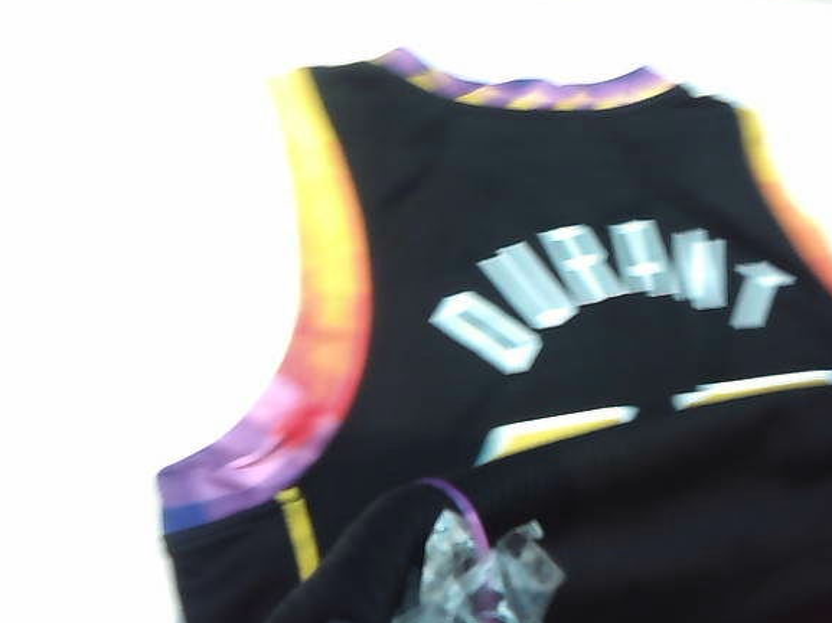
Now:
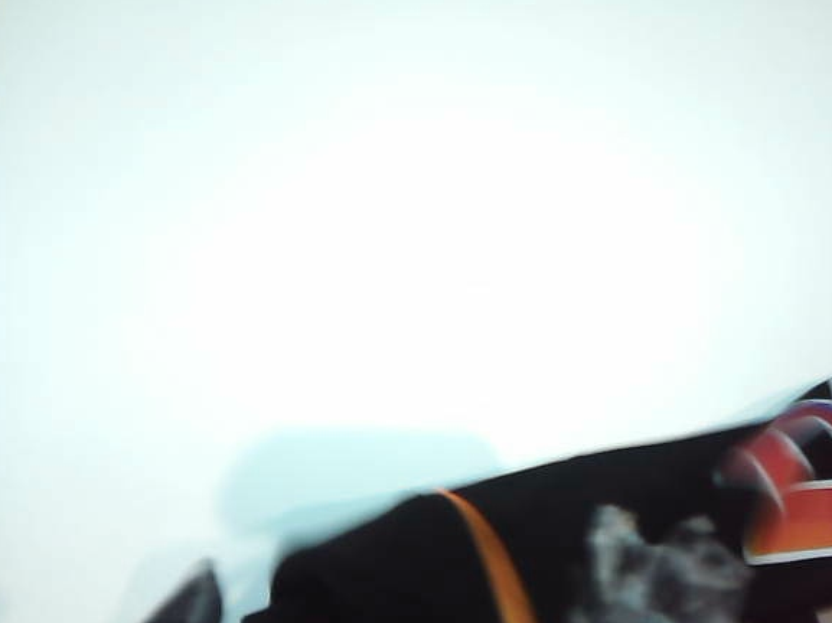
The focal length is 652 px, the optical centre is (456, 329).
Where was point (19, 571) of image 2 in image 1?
out of view
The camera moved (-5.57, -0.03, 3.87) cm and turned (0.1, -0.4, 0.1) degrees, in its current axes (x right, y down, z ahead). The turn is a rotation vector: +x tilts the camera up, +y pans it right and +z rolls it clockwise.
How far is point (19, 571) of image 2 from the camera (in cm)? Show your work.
In image 1: out of view, so can't triangulate
Depth by eye ≈ 16.9 cm
